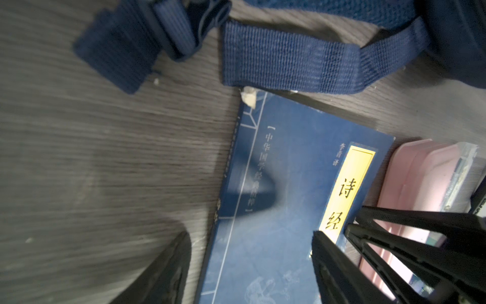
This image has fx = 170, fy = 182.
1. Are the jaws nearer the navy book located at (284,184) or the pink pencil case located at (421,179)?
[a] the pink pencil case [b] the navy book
b
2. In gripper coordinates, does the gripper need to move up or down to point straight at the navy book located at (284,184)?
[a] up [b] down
a
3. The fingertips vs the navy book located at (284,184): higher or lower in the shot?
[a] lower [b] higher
a
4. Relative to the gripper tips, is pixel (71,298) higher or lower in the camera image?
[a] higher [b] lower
b
